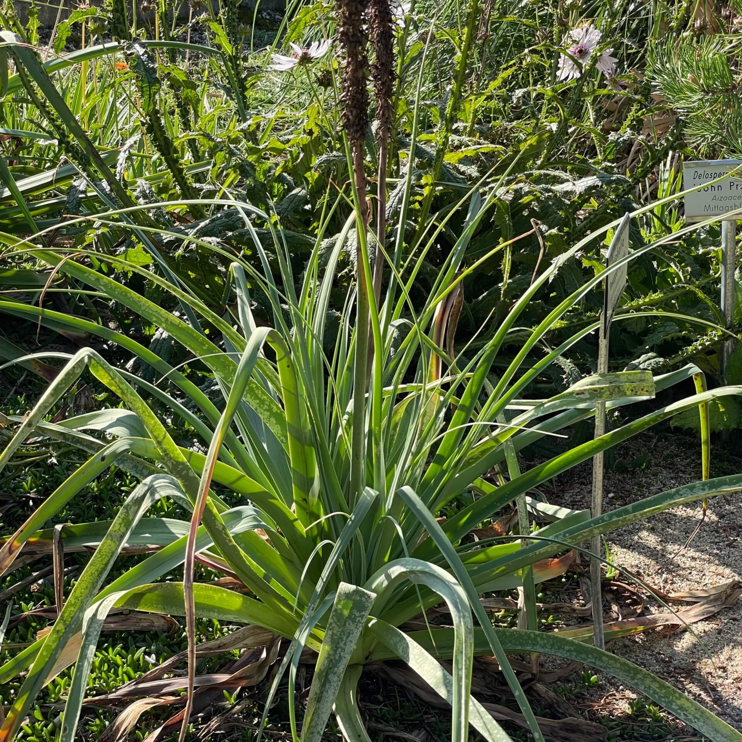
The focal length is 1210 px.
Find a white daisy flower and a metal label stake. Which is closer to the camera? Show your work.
White daisy flower: pixel (299, 55), depth: about 156.6 cm
Metal label stake: pixel (602, 368), depth: about 109.2 cm
Depths: 109.2 < 156.6
Answer: metal label stake
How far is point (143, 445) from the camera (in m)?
1.010
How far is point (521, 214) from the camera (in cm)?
164.1
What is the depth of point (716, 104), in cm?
129.4
